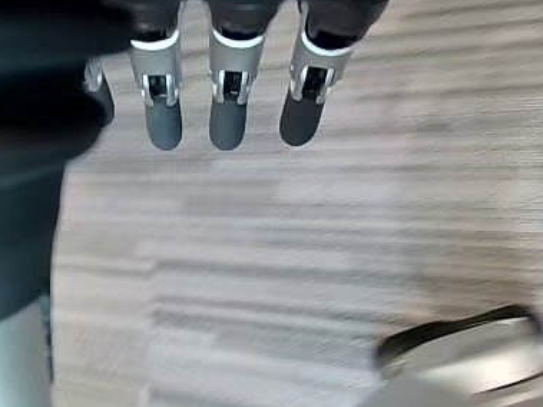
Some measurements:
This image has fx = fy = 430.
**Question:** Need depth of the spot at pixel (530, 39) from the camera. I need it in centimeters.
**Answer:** 57.3 centimeters.

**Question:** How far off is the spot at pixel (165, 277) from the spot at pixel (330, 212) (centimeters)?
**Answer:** 25.4 centimeters.

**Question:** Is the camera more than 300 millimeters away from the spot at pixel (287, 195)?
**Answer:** Yep.

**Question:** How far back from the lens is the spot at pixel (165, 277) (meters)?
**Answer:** 0.623 meters.

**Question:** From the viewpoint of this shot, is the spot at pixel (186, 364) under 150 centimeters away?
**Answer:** Yep.

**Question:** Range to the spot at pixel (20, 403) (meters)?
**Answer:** 0.067 meters.

